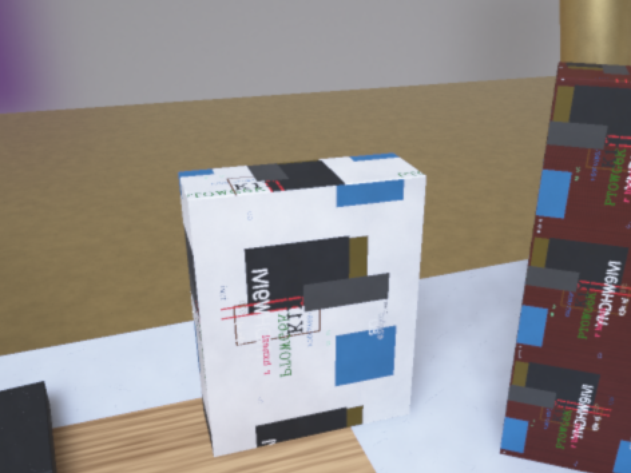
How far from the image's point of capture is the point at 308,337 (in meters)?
0.47

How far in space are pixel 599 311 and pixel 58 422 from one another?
1.374ft

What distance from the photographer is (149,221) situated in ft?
8.85

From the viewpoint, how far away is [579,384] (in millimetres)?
436

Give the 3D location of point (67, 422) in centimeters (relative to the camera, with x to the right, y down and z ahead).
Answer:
(-19.9, 15.0, 52.4)

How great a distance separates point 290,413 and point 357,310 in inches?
3.79

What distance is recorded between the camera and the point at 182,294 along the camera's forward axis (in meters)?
2.12

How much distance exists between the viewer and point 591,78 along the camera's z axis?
1.198 feet

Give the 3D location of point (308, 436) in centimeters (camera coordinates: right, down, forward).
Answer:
(-0.6, 15.6, 50.1)

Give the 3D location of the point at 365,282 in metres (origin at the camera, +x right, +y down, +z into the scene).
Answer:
(0.036, 0.033, 0.461)

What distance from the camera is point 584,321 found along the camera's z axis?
1.369 feet

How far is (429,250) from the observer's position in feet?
7.93

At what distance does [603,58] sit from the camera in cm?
60.8

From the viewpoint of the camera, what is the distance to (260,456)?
48.3 centimetres
